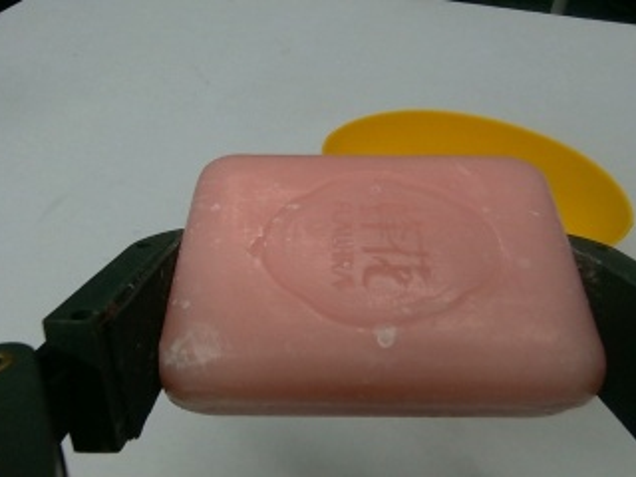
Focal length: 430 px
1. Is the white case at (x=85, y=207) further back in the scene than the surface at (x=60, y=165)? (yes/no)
The camera can't see the white case from here.
2. Compute the norm of the vector from the pink soap bar at (x=382, y=285) to the surface at (x=44, y=366). A rough figure will do. Reply in plain English.
Straight-line distance, the pink soap bar at (x=382, y=285) to the surface at (x=44, y=366): 2 in.
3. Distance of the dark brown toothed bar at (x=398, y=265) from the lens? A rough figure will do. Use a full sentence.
I can't find the dark brown toothed bar in this picture.
4. Could you figure out which of the surface at (x=368, y=434) and the surface at (x=54, y=293) is farther away? Use a full sentence.
Of the surface at (x=368, y=434) and the surface at (x=54, y=293), the camera is farther from the surface at (x=54, y=293).
